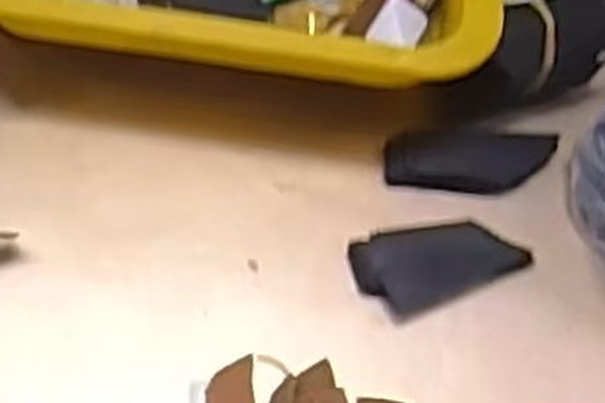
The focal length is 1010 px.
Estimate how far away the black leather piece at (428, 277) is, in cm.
46.2
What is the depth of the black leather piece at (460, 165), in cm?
47.9
